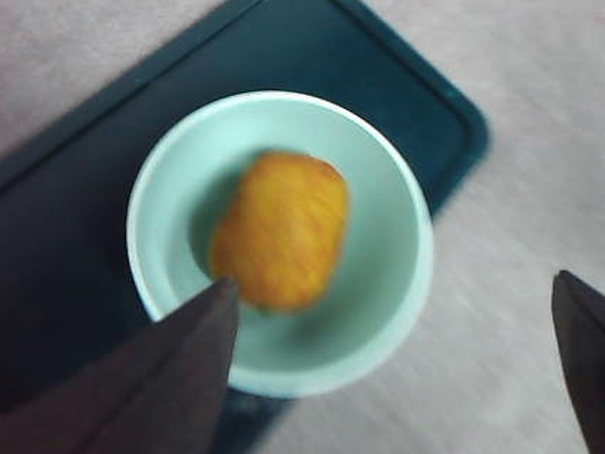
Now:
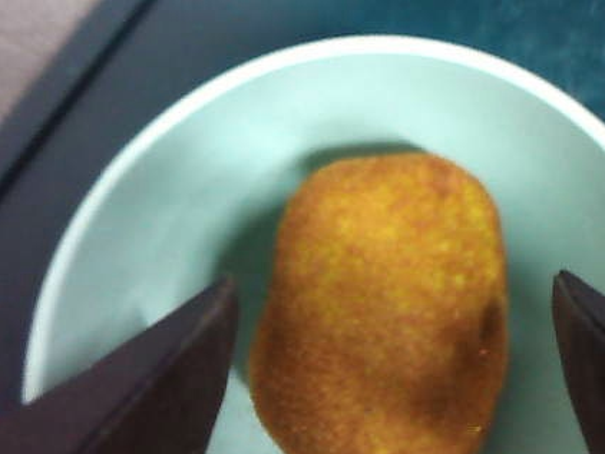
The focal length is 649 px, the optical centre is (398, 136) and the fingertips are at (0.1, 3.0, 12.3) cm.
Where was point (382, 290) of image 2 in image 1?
[291, 208]
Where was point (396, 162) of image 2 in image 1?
[306, 159]
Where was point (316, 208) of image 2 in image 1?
[266, 166]
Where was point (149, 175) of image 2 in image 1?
[190, 139]
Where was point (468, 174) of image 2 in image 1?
[339, 174]
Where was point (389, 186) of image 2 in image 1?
[302, 166]
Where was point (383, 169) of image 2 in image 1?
[300, 159]
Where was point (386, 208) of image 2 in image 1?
[299, 174]
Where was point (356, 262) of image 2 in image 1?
[281, 193]
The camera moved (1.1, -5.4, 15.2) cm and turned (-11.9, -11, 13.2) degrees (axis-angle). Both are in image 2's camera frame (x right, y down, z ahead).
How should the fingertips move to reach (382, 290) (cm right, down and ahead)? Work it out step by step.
Match in image 1: (291, 208)
Lens distortion: small
Without the rotation = (291, 208) rotated by (11.9, 11, -13.2) degrees = (420, 81)
Shift in y = 81 - 290 = -209 px
Pixels from centre = 81 - 136 = -55 px
Depth = (focal length · move down - pixels from centre · move ahead) / shift = (649 · (-5.4) - (-55) · 15.2) / (-209) = (-3504.6 - (-836)) / (-209) = -2668.6 / (-209) = 12.8 cm
Right of the camera = (x - centre x) · depth / focal length = (382 - 398) · 12.8 / 649 = -0.3 cm
Down from the camera = (y - centre y) · depth / focal length = (290 - 136) · 12.8 / 649 = 3.0 cm
From the fingertips = (right, down, depth) - fingertips = (-0.3, 3.0, 12.8) - (0.1, 3.0, 12.3) = (-0.4, 0.0, 0.5) cm
Would the fingertips close on that exact spot? yes
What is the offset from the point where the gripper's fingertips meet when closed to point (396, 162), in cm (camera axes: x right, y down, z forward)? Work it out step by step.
Match in image 1: (306, 159)
Lens distortion: small
Without the rotation = (306, 159) rotated by (11.9, 11, -13.2) degrees = (422, 30)
Shift in y = 30 - 162 = -132 px
Pixels from centre = 30 - 136 = -106 px
Depth = (focal length · move down - pixels from centre · move ahead) / shift = (649 · (-5.4) - (-106) · 15.2) / (-132) = (-3504.6 - (-1611.2)) / (-132) = -1893.4 / (-132) = 14.3 cm
Right of the camera = (x - centre x) · depth / focal length = (396 - 398) · 14.3 / 649 = 0.0 cm
Down from the camera = (y - centre y) · depth / focal length = (162 - 136) · 14.3 / 649 = 0.6 cm
From the fingertips = (right, down, depth) - fingertips = (0.0, 0.6, 14.3) - (0.1, 3.0, 12.3) = (-0.1, -2.4, 2.0) cm
Would the fingertips close on that exact spot? no
